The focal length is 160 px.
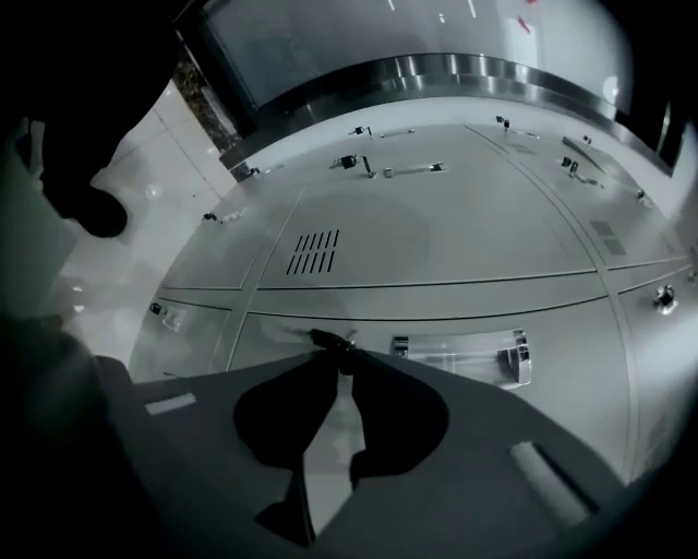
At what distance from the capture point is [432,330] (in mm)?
129

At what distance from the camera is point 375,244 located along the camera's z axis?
0.19 m

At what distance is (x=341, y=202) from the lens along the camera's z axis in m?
0.26

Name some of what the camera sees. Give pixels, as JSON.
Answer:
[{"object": "small dark key", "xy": [331, 339]}, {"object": "clear bar handle", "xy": [464, 356]}, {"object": "grey locker door", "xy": [578, 329]}]

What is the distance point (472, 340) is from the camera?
4.48 inches

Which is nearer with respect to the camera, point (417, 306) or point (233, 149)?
point (417, 306)

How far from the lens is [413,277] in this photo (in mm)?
157

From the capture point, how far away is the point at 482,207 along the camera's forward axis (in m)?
0.17

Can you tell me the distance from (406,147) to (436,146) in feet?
0.24

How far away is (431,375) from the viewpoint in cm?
6.5

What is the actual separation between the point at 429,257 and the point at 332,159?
1.314 feet

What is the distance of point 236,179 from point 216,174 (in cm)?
10.7

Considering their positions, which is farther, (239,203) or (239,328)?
(239,203)

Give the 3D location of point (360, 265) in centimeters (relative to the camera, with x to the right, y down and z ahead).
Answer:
(1.2, -1.3, 18.4)

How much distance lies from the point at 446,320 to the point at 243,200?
0.59 m

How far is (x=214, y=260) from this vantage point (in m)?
0.29

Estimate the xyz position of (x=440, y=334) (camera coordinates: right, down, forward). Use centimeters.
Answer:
(7.7, 4.9, 12.5)

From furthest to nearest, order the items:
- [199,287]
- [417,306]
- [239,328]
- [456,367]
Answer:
[199,287] > [239,328] > [417,306] > [456,367]
